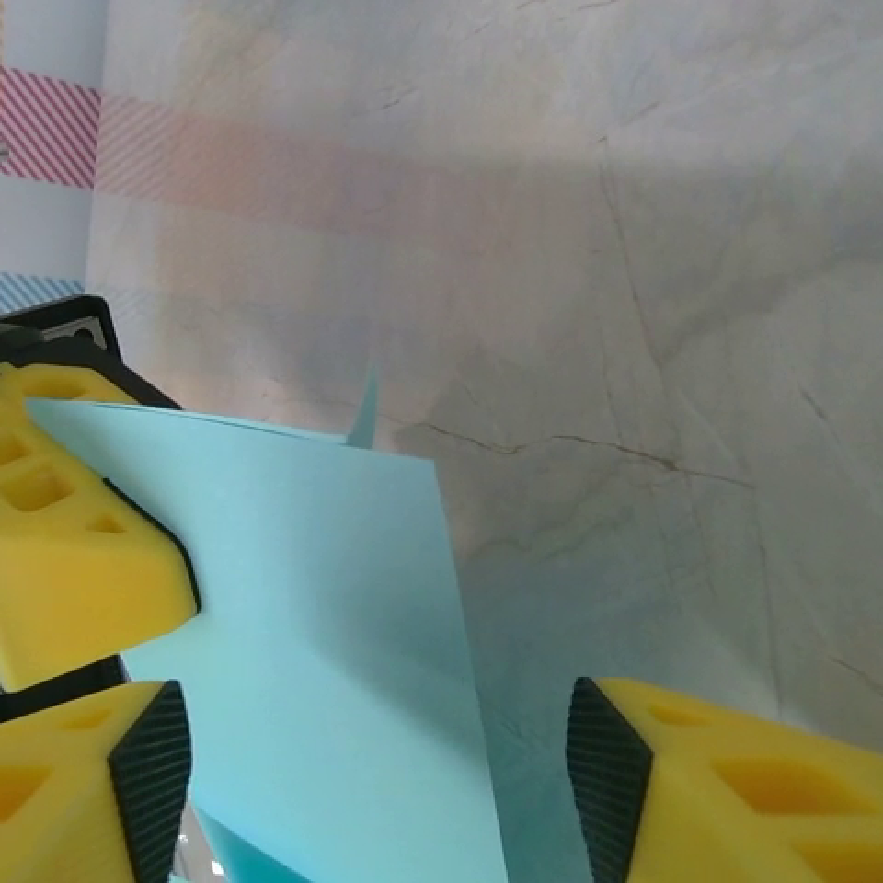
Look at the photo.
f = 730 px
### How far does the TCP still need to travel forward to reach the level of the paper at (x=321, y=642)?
Approximately 0.017m.

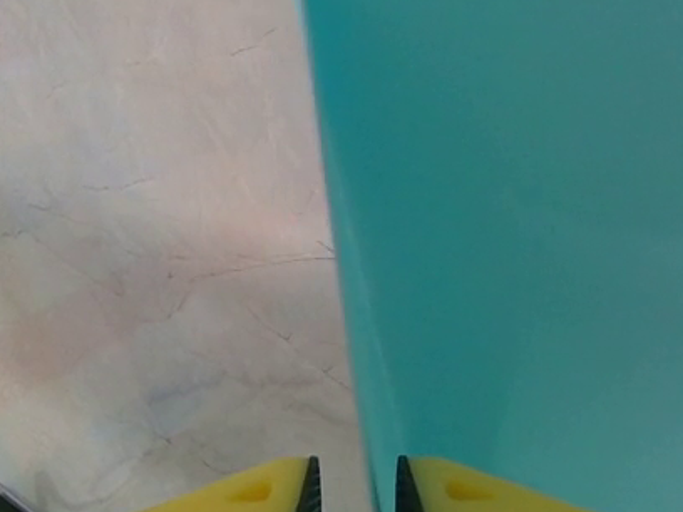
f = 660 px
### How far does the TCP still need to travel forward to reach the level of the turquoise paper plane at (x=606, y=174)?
Approximately 0.037m.

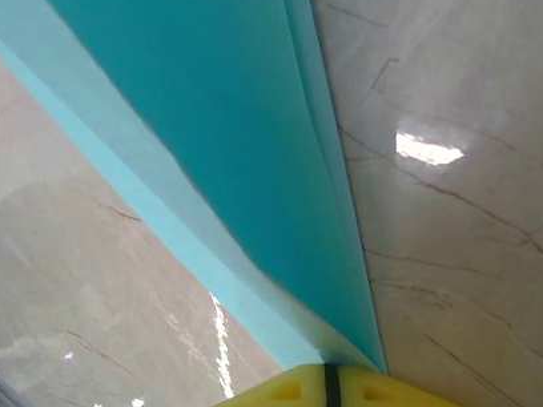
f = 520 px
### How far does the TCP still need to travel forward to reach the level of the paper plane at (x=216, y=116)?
Approximately 0.009m.

